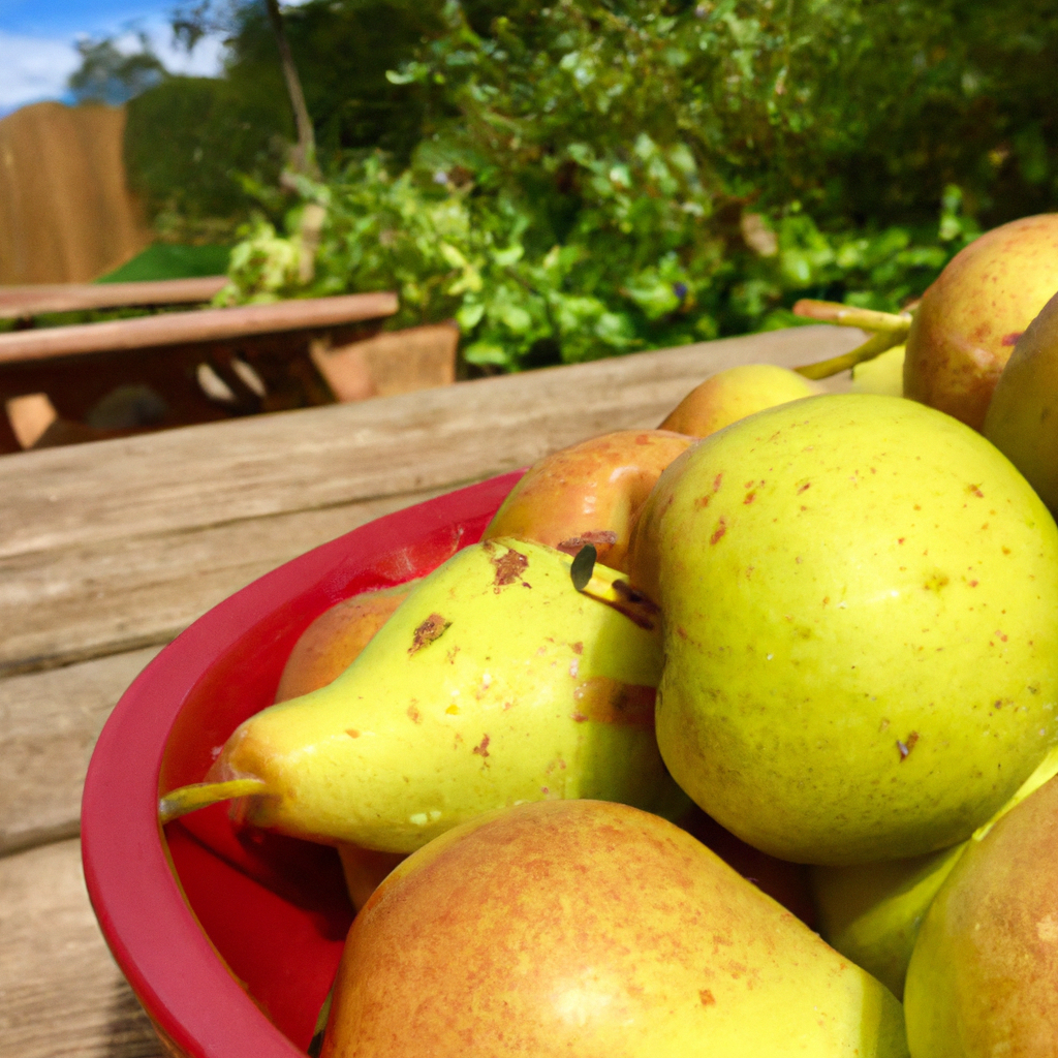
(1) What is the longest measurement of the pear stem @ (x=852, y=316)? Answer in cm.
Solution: 2.8
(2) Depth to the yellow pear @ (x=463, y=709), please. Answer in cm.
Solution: 25.2
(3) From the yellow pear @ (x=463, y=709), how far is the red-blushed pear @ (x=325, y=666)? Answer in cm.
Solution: 4.1
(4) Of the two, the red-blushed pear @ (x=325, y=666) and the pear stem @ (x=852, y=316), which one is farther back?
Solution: pear stem
